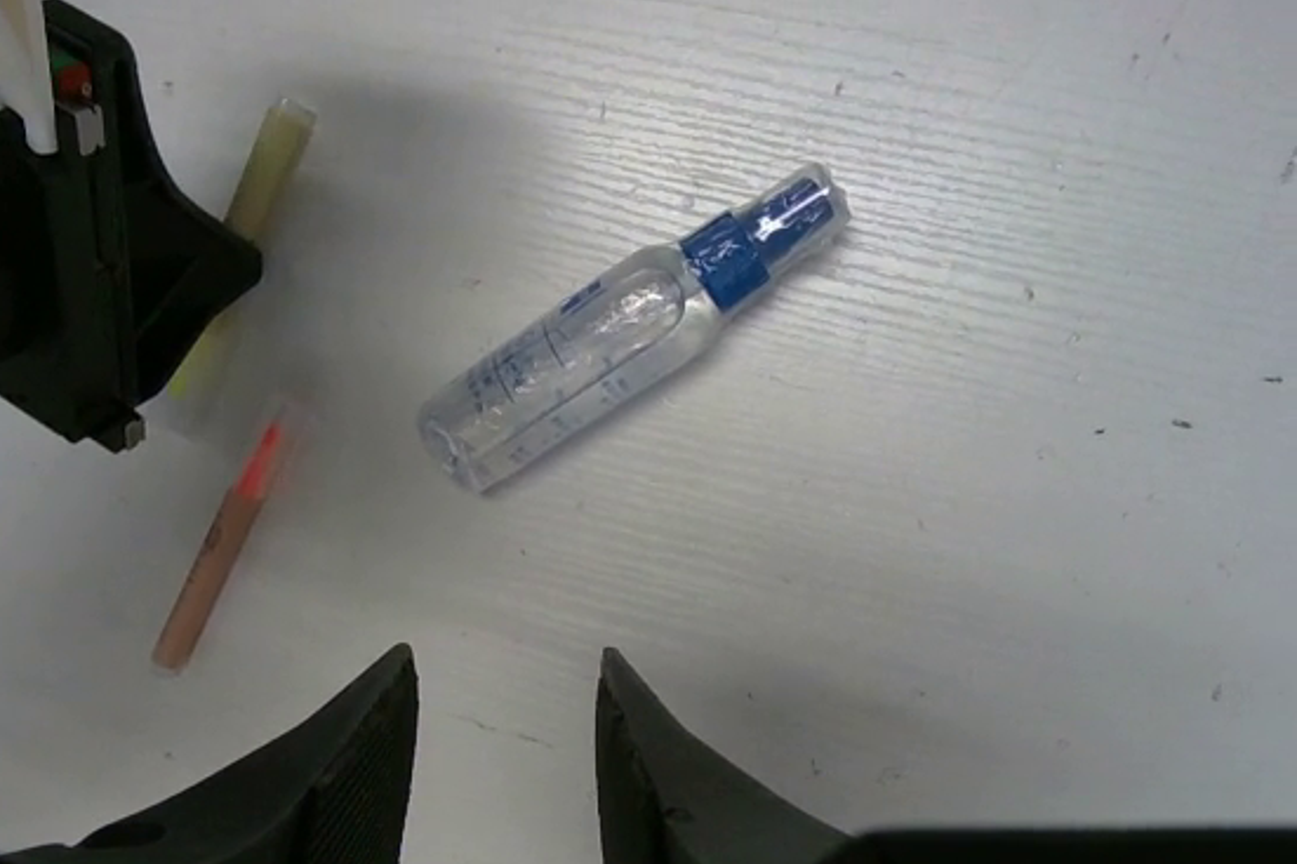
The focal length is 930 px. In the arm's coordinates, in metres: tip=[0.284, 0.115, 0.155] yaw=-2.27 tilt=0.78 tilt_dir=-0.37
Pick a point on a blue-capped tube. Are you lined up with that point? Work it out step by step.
Blue-capped tube: at (650, 314)
Where the gripper would land, going straight down: (665, 551)
Gap right in the image ≈ -0.001 m
Gap up in the image ≈ 0.067 m
Image right, in the arm's axes = (cos(yaw), sin(yaw)) = (cos(-2.27), sin(-2.27)) = (-0.644, -0.765)
Image up, in the arm's axes = (-sin(yaw), cos(yaw)) = (0.765, -0.644)
Move = gap right × image right + gap up × image up = -0.001 × (-0.644, -0.765) + 0.067 × (0.765, -0.644) = (0.052, -0.042) m
Target = tip + move = (0.284, 0.115) + (0.052, -0.042) = (0.336, 0.073) m
Distance to move = √(0.052² + (-0.042)²) = 0.067 m
Lined up (within 0.02 m)? 0.067 ≥ 0.02, so no
